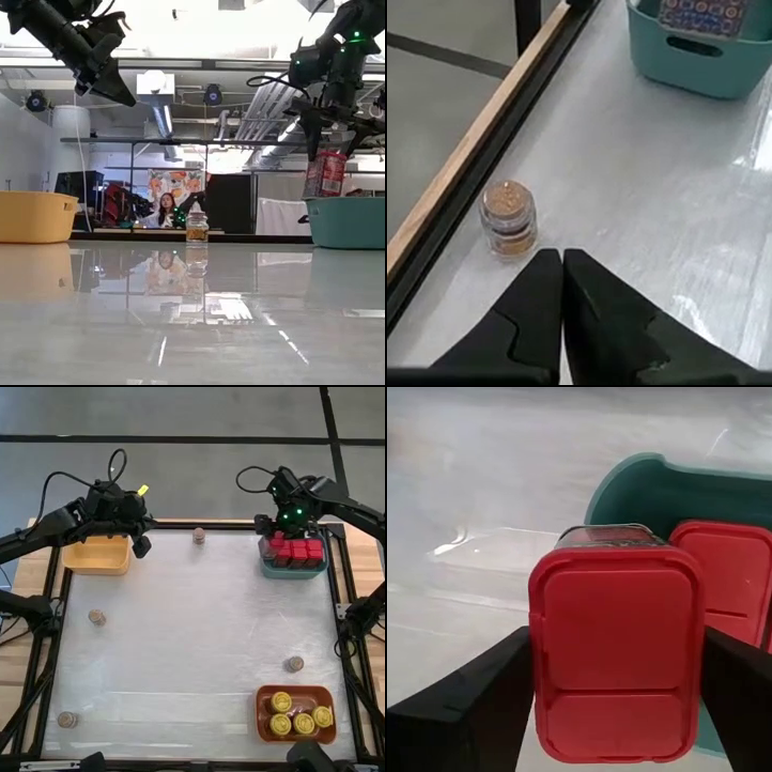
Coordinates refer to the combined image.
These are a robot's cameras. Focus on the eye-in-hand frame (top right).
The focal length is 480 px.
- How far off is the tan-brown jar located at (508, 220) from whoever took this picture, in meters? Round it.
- 0.33m
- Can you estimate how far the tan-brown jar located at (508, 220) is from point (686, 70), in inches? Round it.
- 9in
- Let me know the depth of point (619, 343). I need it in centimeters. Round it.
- 7cm
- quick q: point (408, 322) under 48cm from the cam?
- yes
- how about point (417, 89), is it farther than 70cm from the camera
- yes
